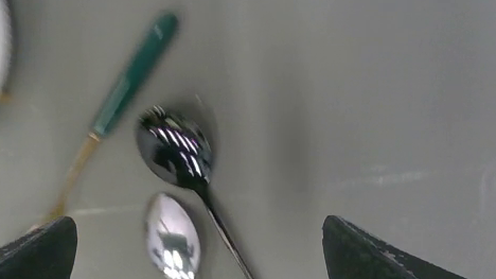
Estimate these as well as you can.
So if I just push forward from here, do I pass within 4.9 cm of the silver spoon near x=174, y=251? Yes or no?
No.

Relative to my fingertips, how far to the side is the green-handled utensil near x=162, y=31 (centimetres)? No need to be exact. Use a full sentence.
With respect to the gripper tips, the lateral displacement of the green-handled utensil near x=162, y=31 is 2 cm to the left.

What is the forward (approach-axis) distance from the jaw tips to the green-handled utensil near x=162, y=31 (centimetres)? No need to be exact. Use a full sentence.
Counting only the direction the gripper points, the green-handled utensil near x=162, y=31 is ahead of the jaw tips by 13 cm.

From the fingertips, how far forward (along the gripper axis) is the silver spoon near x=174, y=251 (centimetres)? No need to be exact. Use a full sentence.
For the fingertips to be even with the silver spoon near x=174, y=251, the arm must advance 4 cm.

